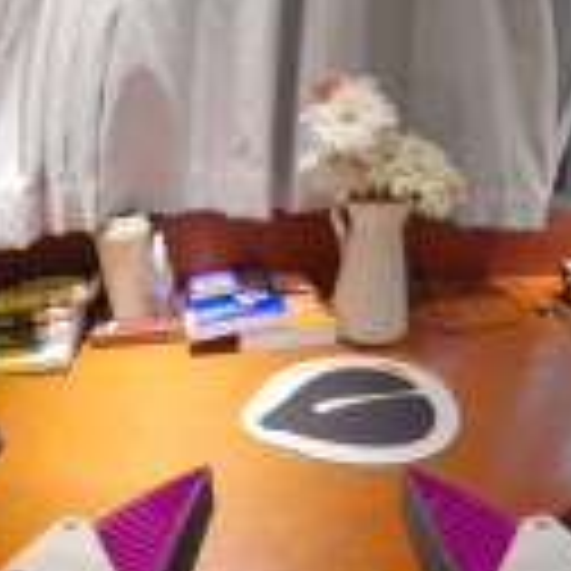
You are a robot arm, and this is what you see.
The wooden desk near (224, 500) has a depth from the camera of 12.8 inches.
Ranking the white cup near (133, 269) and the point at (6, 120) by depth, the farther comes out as the white cup near (133, 269).
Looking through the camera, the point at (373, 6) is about 23.3 inches away.
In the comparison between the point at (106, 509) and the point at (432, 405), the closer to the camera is the point at (106, 509).
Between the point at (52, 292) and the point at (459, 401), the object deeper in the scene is the point at (52, 292).
